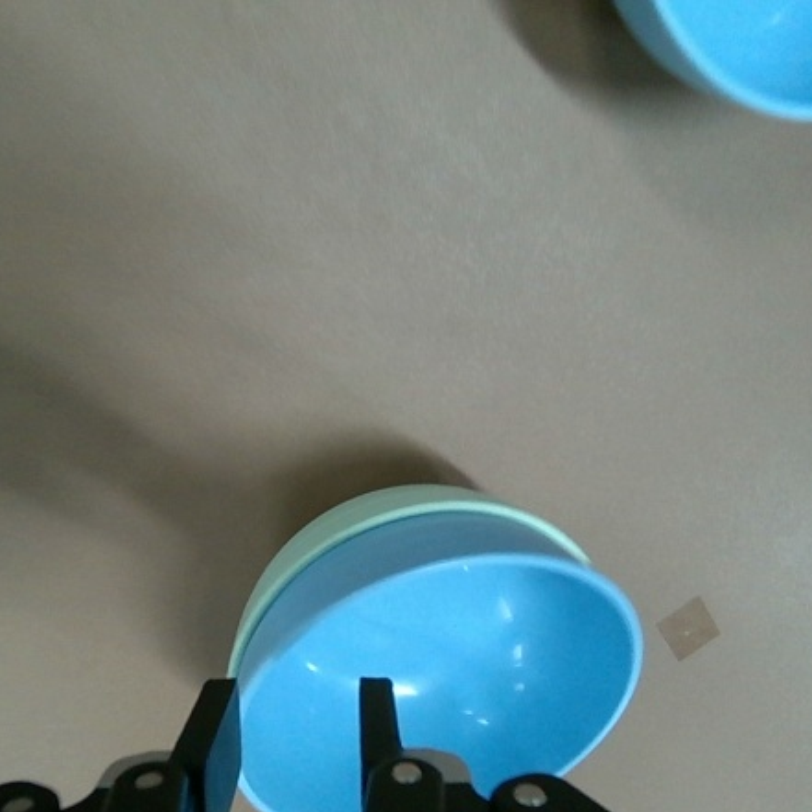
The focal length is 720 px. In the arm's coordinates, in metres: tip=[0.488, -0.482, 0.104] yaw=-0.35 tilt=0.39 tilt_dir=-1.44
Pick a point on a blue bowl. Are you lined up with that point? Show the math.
Blue bowl: pixel (794, 59)
Going straight down, the gripper lands at: (276, 591)
Offset right in the image ≈ 0.160 m
Offset up in the image ≈ 0.139 m
Image right, in the arm's axes = (cos(yaw), sin(yaw)) = (cos(-0.35), sin(-0.35)) = (0.939, -0.343)
Image up, in the arm's axes = (-sin(yaw), cos(yaw)) = (0.343, 0.939)
Move = offset right × image right + offset up × image up = 0.160 × (0.939, -0.343) + 0.139 × (0.343, 0.939) = (0.198, 0.076) m
New position = tip + move = (0.488, -0.482) + (0.198, 0.076) = (0.686, -0.406) m
Distance to move = √(0.198² + 0.076²) = 0.212 m
Lined up (within 0.02 m)? 0.212 ≥ 0.02, so no
